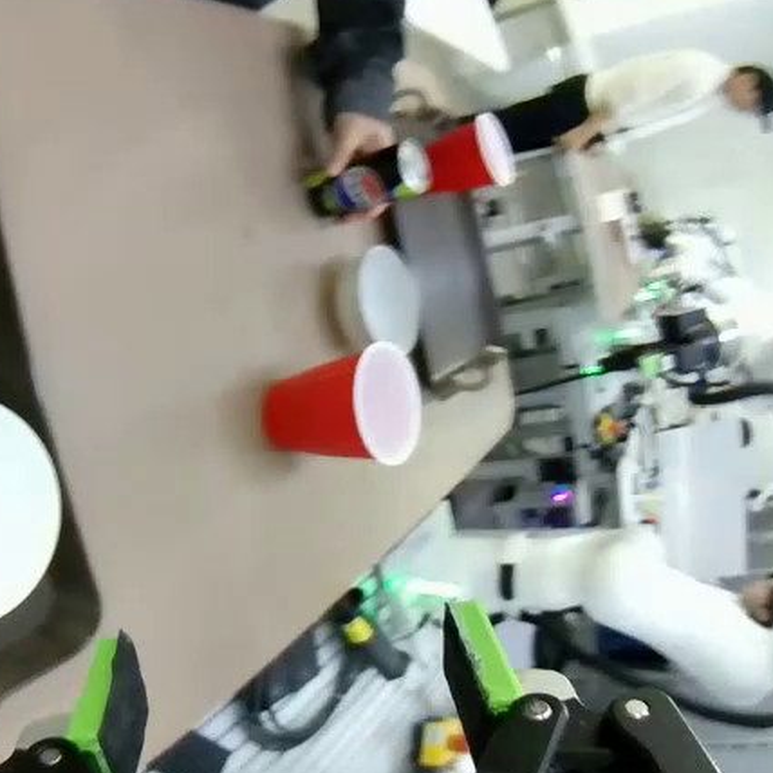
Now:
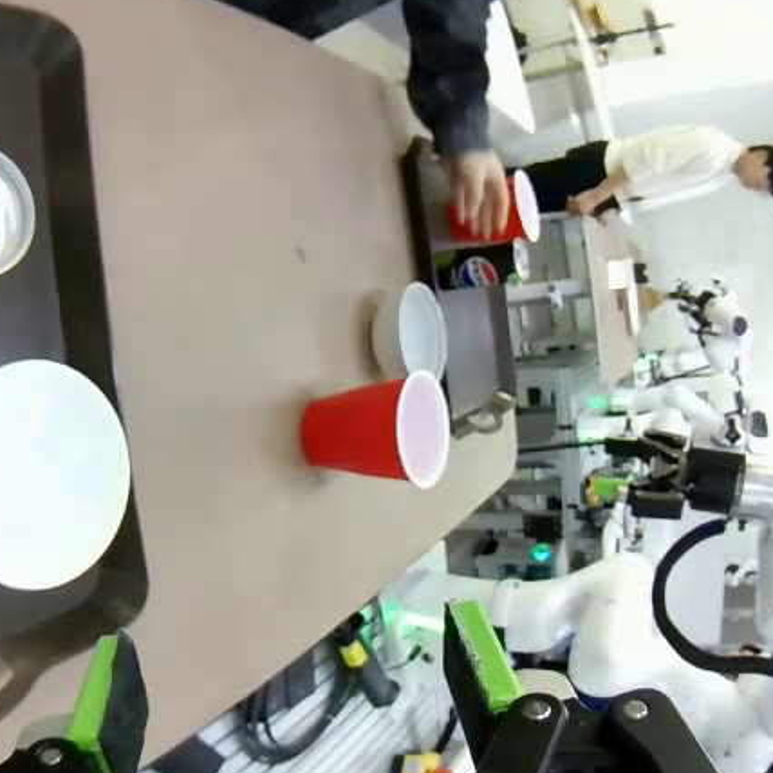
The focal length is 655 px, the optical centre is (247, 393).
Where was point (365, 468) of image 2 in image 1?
[332, 450]
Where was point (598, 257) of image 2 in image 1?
[589, 191]
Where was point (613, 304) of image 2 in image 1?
[607, 237]
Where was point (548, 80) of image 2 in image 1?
[523, 16]
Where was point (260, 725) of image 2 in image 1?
[264, 713]
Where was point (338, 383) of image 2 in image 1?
[301, 361]
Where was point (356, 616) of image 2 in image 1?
[355, 593]
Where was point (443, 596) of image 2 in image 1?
[449, 560]
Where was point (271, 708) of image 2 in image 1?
[274, 695]
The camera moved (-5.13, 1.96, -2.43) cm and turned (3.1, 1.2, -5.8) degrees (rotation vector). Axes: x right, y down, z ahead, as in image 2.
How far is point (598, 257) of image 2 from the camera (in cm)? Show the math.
Match in image 1: (589, 191)
Lens distortion: too large to triangulate
Estimated depth ~ 190.7 cm
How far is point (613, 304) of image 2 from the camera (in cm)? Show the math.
Match in image 1: (607, 237)
Lens distortion: too large to triangulate
Estimated depth ~ 198.9 cm
